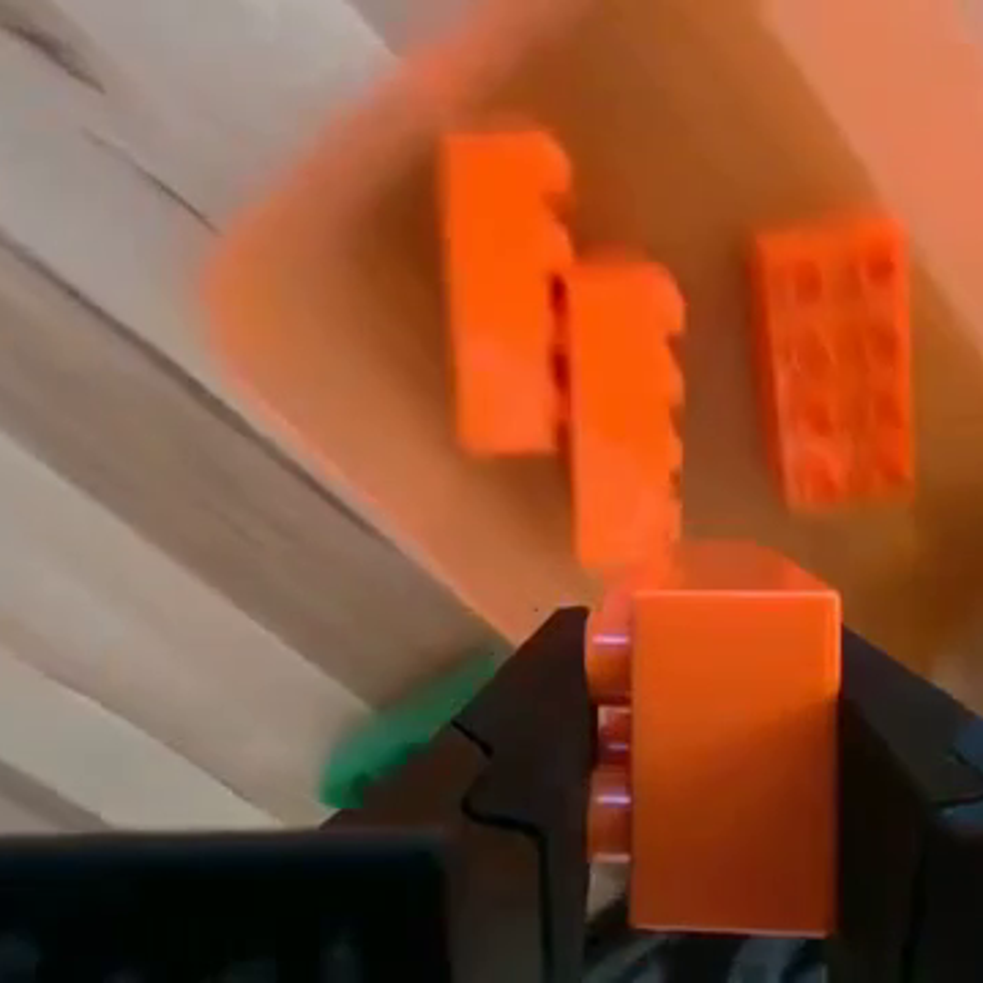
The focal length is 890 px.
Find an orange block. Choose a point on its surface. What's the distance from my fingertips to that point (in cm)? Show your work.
Where the fingertips would meet: at (685, 644), depth ≈ 10.9 cm
Orange block: at (828, 268), depth ≈ 19.0 cm
Ahead = object depth − fingertip depth = 19.0 − 10.9 = 8.1 cm
Right of the fingertips ≈ 3.9 cm
Down from the fingertips ≈ -6.7 cm
Straight-line distance = √(ahead² + right² + down²) = √(8.1² + 3.9² + (-6.7)²) = 11.2 cm
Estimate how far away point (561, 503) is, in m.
0.233
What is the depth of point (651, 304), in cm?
18.4
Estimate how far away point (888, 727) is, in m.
0.073
